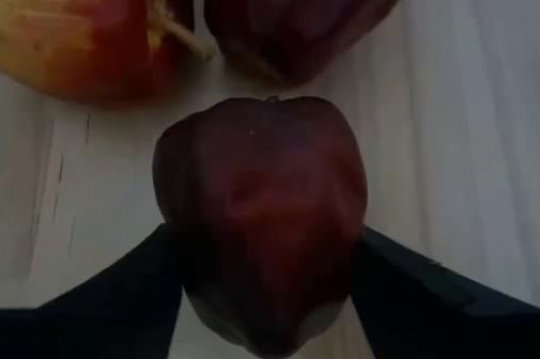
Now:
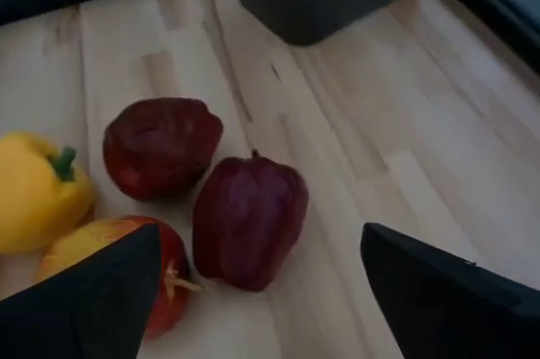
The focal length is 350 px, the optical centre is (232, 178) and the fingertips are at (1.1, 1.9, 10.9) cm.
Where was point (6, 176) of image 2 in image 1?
out of view
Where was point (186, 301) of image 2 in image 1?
[179, 68]
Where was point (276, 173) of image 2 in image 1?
out of view
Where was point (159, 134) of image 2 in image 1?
out of view
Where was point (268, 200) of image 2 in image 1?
out of view
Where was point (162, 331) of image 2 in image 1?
[124, 99]
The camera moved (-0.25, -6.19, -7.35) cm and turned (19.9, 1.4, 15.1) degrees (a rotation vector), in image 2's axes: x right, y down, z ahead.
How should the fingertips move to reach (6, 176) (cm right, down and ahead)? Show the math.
Match in image 1: out of view, so can't triangulate
Depth by eye ≈ 22.2 cm
Right of the camera ≈ -14.5 cm
Down from the camera ≈ -0.1 cm
Offset = (right, down, depth) - fingertips = (-14.5, -0.1, 22.2) - (1.1, 1.9, 10.9) = (-15.6, -2.0, 11.3) cm
Would closing now pinch that exact spot? no
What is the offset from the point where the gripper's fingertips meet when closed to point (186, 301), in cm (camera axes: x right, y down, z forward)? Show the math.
Match in image 1: (179, 68)
Lens distortion: small
Corrected for the turn = (179, 68) rotated by (-19.9, -1.4, -15.1) degrees = (162, 209)
Disparity in y = 209 - 301 = -92 px
Pixels from centre = 209 - 178 = 31 px
Depth = (focal length · move down - pixels from centre · move ahead) / disparity = (350 · (-6.19) - 31 · (-7.35)) / (-92) = (-2166.5 - (-227.85)) / (-92) = -1938.65 / (-92) = 21.1 cm
Right of the camera = (x - centre x) · depth / focal length = (186 - 232) · 21.1 / 350 = -2.8 cm
Down from the camera = (y - centre y) · depth / focal length = (301 - 178) · 21.1 / 350 = 7.4 cm
Offset = (right, down, depth) - fingertips = (-2.8, 7.4, 21.1) - (1.1, 1.9, 10.9) = (-3.9, 5.5, 10.2) cm
Would closing now pinch that exact spot? no
